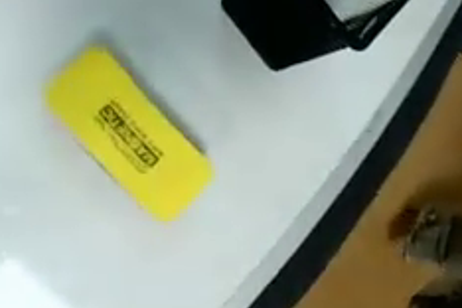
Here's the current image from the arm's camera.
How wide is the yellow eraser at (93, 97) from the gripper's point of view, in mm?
47 millimeters
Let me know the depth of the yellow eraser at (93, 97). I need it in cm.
23.8 centimeters
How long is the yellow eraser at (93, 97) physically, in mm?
110 millimeters
